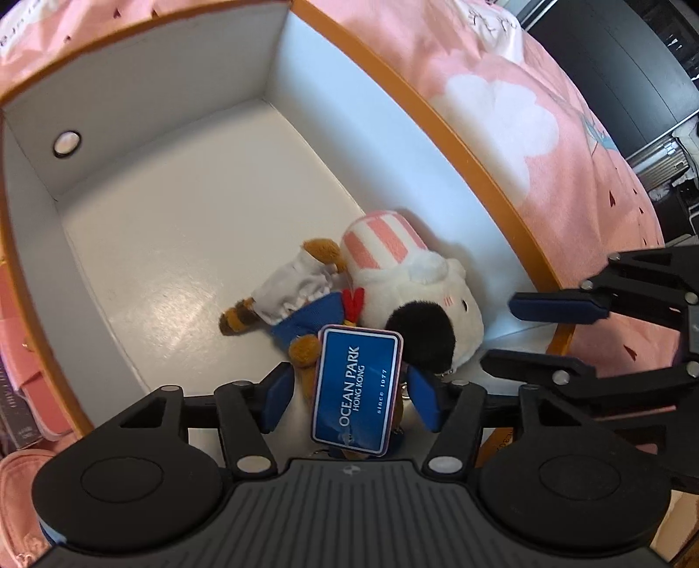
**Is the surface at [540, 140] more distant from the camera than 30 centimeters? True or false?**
False.

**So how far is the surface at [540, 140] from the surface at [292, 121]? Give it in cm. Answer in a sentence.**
The distance is about 21.6 centimeters.

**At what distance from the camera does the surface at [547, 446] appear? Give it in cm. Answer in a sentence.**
It's about 5.8 centimeters away.

